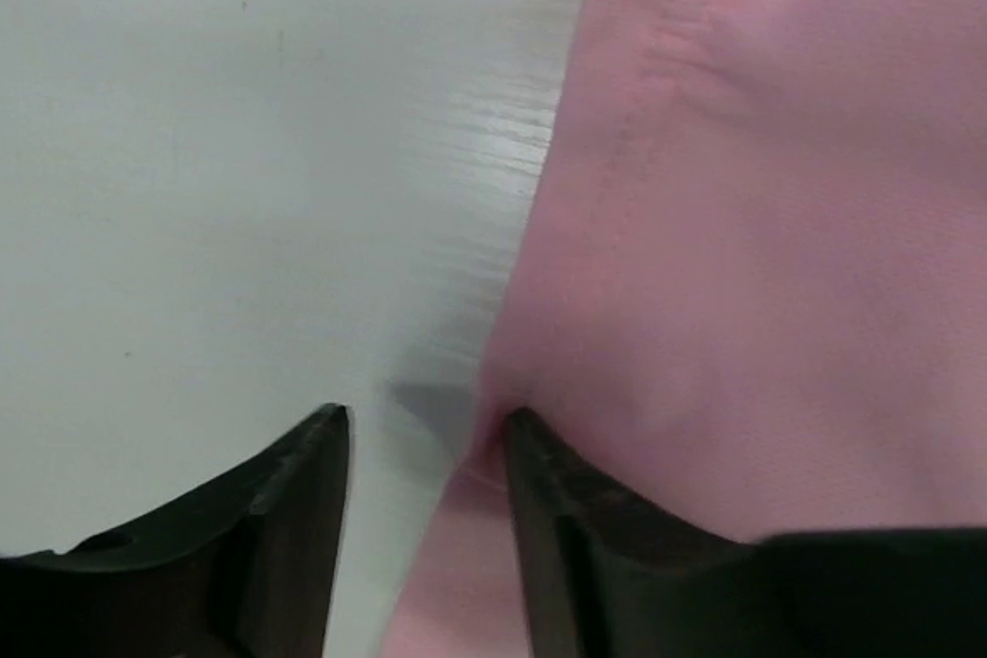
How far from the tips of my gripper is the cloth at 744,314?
7 centimetres in a straight line.

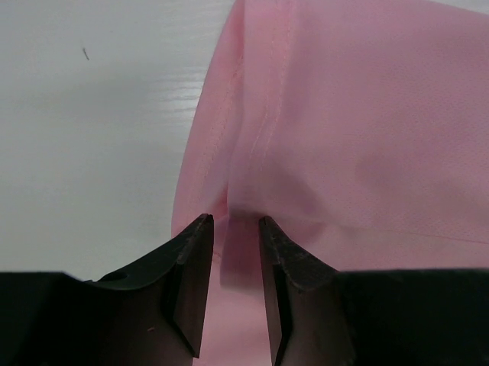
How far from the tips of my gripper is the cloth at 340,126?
7 centimetres in a straight line.

